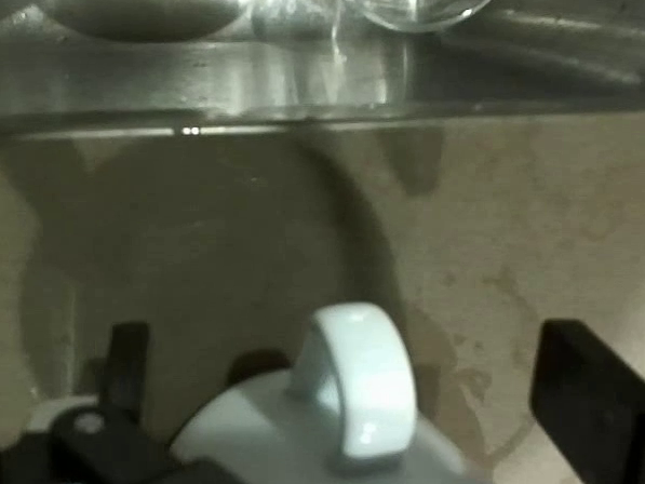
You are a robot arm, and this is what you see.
Estimate the extra distance from the camera to the surface at (374,274) compared with the handle seen at (381,381). Answer in a sentence.
The additional distance from the camera to the surface at (374,274), beyond the handle seen at (381,381), is 5.7 centimetres.
Estimate the extra distance from the camera to the surface at (457,237) compared with the surface at (588,456). Answer in a sentence.
The additional distance from the camera to the surface at (457,237), beyond the surface at (588,456), is 5.9 centimetres.
Estimate the extra distance from the camera to the surface at (440,61) compared with the surface at (232,377). Answer in a sentence.
The additional distance from the camera to the surface at (440,61), beyond the surface at (232,377), is 13.7 centimetres.
Is it more than 10 centimetres from the camera to the mug seen at (252,444)?
Yes.
Between the handle seen at (381,381) and the mug seen at (252,444), what's the distance? Answer in a sentence.
The distance separating the handle seen at (381,381) and the mug seen at (252,444) is roughly 3.6 centimetres.
